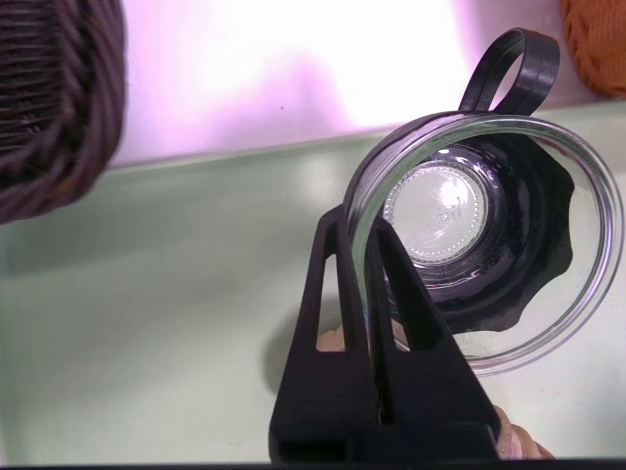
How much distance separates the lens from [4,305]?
7.94 inches

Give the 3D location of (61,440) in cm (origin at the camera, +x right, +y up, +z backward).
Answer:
(-11.9, -9.8, -19.9)

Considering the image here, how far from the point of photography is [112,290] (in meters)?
0.208

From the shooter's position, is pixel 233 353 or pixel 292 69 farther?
pixel 292 69

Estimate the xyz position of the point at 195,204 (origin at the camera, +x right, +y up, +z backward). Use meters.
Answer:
(-0.060, 0.016, -0.217)

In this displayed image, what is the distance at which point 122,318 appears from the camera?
8.18 inches

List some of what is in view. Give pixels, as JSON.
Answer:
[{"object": "round clear-glass jar", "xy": [485, 237]}]

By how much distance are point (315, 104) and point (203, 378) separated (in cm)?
15.7

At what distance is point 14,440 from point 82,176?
0.161m

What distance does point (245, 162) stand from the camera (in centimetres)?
22.1

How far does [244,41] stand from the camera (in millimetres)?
233

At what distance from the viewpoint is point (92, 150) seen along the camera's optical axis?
0.378 feet

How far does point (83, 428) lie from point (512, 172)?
0.217 metres

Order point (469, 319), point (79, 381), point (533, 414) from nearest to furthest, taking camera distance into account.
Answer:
point (469, 319) → point (79, 381) → point (533, 414)

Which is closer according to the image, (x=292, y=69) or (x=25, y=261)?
(x=25, y=261)

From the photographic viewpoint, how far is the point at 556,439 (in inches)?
9.19

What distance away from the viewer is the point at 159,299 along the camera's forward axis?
0.692ft

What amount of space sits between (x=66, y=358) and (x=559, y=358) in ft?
0.866
